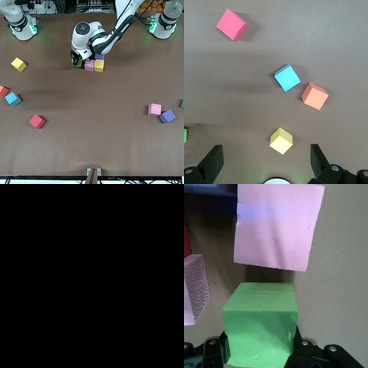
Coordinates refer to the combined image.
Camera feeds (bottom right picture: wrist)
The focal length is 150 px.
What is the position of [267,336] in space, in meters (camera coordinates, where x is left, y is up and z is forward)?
(0.006, -0.047, 0.116)

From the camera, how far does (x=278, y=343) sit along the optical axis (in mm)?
118

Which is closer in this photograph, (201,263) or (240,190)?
(240,190)

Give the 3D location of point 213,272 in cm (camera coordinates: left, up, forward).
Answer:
(7.9, 0.4, 18.6)

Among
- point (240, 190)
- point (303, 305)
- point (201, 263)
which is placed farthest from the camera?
point (303, 305)

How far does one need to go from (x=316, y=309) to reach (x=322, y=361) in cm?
10.0

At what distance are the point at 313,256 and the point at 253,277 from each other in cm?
7.8

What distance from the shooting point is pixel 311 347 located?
0.110 metres

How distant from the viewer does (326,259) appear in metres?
0.174

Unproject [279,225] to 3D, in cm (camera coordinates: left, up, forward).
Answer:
(-0.2, 3.7, 10.8)

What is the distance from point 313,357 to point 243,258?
89 millimetres

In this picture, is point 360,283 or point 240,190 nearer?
point 240,190

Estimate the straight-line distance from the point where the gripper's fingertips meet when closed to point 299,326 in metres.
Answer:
0.067

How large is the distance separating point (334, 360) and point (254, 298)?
0.074 meters

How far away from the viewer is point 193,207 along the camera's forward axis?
0.523 feet

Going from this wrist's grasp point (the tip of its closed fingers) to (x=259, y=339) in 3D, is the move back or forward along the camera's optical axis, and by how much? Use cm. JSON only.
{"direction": "back", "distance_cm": 4.6}

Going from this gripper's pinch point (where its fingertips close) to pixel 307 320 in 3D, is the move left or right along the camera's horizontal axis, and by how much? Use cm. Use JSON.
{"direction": "right", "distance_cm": 5.8}

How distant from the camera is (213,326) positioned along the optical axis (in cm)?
21.7

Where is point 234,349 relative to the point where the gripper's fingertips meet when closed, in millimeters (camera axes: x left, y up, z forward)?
(21, 3, -41)

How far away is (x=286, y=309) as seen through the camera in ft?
0.368

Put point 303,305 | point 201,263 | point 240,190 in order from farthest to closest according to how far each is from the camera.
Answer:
point 303,305
point 201,263
point 240,190

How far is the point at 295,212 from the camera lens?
104mm

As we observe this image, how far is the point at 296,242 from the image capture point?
0.112 meters

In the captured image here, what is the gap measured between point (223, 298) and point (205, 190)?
5.08 inches

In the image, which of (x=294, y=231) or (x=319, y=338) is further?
(x=319, y=338)

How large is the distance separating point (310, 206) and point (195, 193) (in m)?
0.124

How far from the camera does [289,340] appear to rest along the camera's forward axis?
0.386ft
